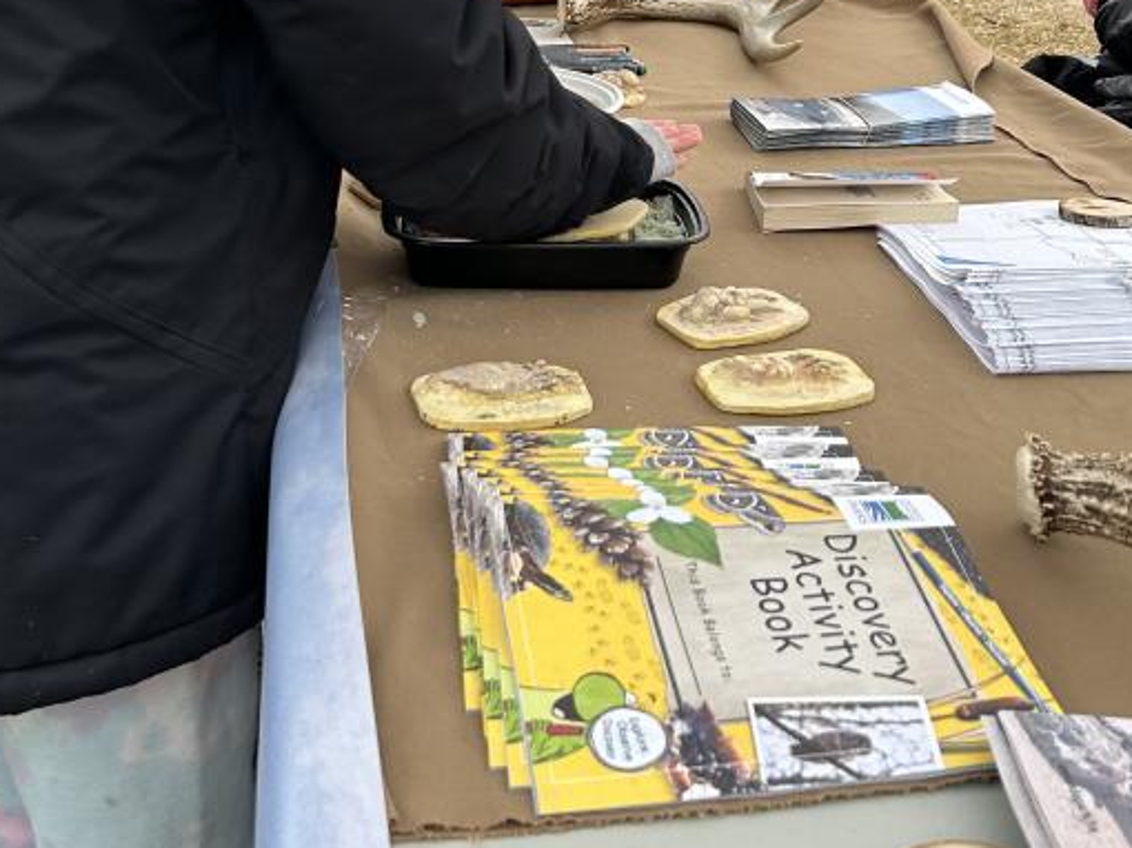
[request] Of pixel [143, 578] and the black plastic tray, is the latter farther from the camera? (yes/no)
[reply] yes
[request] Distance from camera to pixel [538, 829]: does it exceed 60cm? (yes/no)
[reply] yes
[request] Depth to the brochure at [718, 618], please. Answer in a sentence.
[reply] The picture puts the brochure at [718, 618] at a depth of 90.1cm.
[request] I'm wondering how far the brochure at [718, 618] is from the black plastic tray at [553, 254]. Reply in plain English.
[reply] Straight-line distance, the black plastic tray at [553, 254] to the brochure at [718, 618]: 41.8cm.
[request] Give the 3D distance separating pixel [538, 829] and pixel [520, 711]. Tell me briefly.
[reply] Going straight from pixel [538, 829] to pixel [520, 711] covers 5.8cm.
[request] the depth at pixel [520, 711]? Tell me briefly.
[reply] From the lens, pixel [520, 711] is about 85.7cm away.
